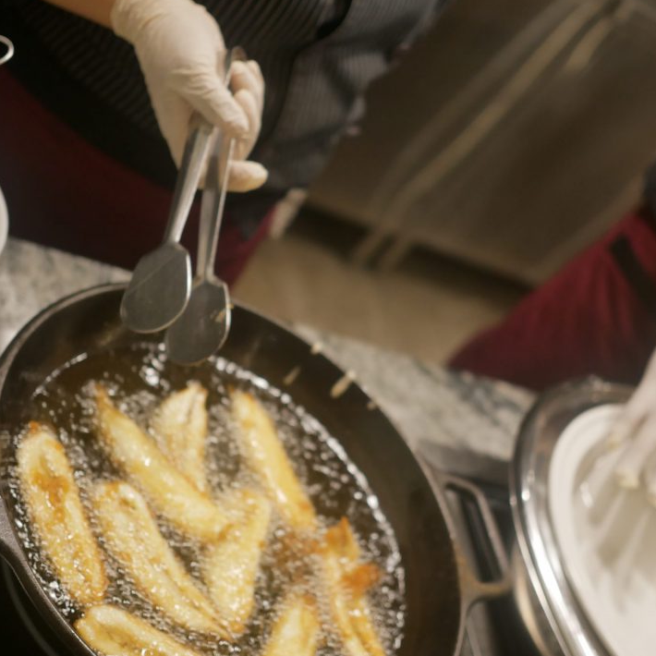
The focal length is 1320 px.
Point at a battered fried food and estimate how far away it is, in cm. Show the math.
Pixel: (59, 514)
Endpoints: (29, 423), (91, 603)
Size in the image = sqrt((91 - 29)**2 + (603 - 423)**2) = 190 px
Actual size ~ 12.6 cm
Distance from the camera = focal length * actual size / size in the image = 1320 * 12.6 / 190 = 87.5 cm
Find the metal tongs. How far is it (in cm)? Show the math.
Pixel: (172, 262)
Endpoints: (172, 358), (232, 50)
Size in the image = sqrt((232 - 172)**2 + (358 - 50)**2) = 314 px
Actual size ~ 23.0 cm
Distance from the camera = focal length * actual size / size in the image = 1320 * 23.0 / 314 = 96.7 cm
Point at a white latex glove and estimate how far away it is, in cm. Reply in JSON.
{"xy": [190, 68], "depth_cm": 99.3}
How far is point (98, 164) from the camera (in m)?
1.206
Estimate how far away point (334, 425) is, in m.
1.082
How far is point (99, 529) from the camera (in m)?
0.898
